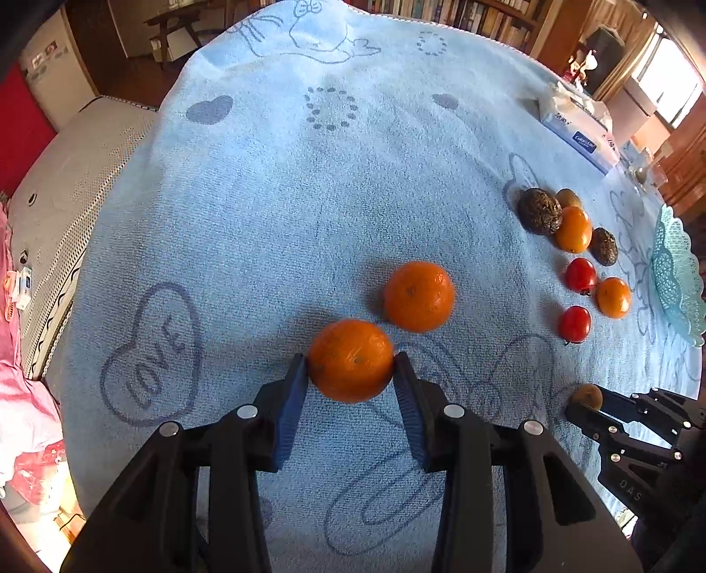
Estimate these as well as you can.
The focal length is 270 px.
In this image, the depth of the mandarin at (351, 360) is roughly 10.7 centimetres.
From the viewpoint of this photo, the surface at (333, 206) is 17.1 centimetres away.
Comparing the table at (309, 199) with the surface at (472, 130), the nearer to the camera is the table at (309, 199).
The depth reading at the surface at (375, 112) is 20.2 centimetres.
